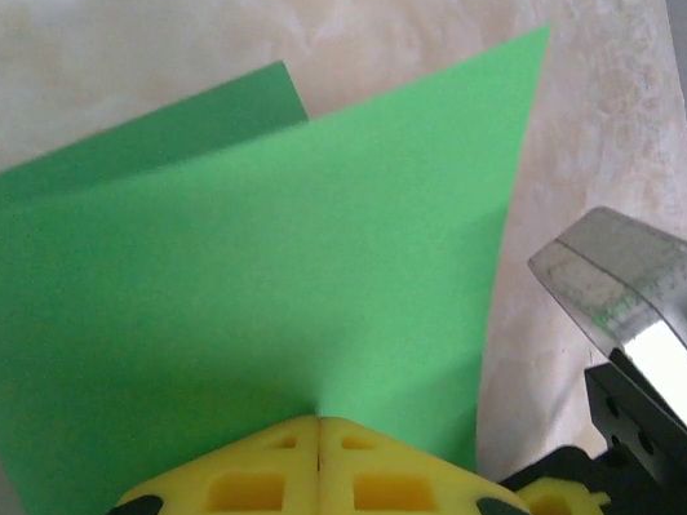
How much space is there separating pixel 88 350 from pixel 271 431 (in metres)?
0.033

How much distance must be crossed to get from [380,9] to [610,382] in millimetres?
134

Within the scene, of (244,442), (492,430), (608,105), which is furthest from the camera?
(608,105)

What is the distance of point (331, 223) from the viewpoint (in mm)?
101

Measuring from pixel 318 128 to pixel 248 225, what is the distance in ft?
0.077

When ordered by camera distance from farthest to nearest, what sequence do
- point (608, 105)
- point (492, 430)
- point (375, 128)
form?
1. point (608, 105)
2. point (492, 430)
3. point (375, 128)

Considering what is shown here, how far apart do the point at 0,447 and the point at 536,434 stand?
18.9 centimetres

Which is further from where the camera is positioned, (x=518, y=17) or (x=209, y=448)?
(x=518, y=17)

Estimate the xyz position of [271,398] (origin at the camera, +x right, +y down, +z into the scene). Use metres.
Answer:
(-0.013, 0.026, 0.094)

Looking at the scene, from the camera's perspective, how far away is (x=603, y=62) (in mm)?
309

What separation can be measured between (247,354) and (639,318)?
2.82 inches

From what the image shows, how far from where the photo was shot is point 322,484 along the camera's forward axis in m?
0.067

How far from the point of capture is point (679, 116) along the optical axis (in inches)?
17.68

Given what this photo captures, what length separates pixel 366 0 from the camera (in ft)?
0.492

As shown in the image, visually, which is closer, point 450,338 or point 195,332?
point 195,332

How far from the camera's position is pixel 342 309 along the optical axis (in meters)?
0.105

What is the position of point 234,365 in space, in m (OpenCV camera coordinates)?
(-0.020, 0.019, 0.090)

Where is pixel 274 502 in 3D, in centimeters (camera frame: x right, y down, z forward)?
(-1.0, 3.5, 7.3)

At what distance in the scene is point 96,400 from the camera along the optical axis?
0.081 meters

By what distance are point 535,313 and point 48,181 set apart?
0.611 ft

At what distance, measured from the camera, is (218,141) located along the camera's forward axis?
4.28 inches

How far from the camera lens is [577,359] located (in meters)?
0.242

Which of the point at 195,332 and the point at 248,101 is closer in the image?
the point at 195,332
